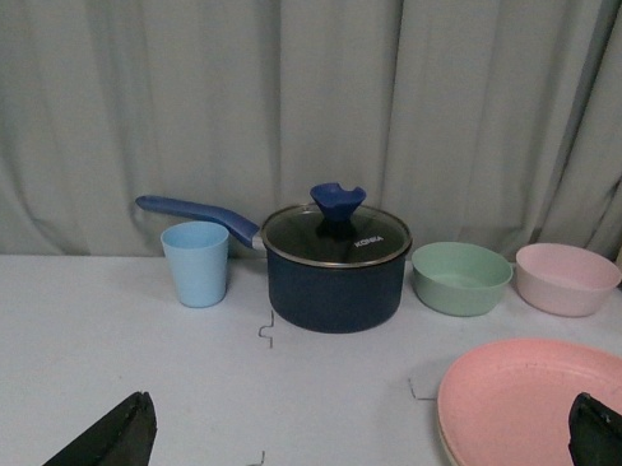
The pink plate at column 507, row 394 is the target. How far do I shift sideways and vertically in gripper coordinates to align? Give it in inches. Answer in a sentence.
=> It's 7.1 in to the right and 9.8 in down.
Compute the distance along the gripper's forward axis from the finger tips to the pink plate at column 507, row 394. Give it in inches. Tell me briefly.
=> 11.0 in from the fingertips.
